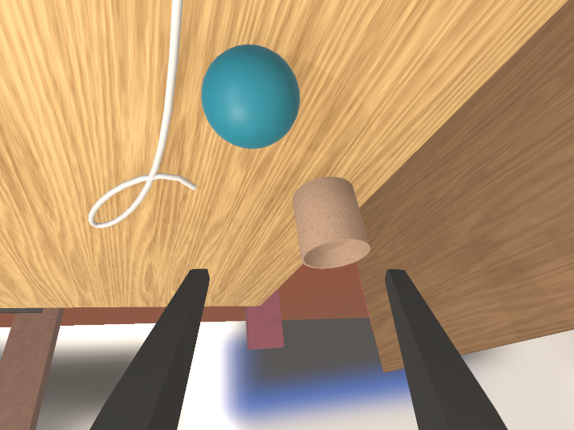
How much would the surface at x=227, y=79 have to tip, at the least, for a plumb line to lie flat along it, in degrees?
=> 26 deg
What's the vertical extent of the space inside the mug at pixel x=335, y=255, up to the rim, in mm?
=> 76 millimetres
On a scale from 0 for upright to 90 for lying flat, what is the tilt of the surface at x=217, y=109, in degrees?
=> 41 deg
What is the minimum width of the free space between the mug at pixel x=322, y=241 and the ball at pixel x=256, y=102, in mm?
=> 121 millimetres
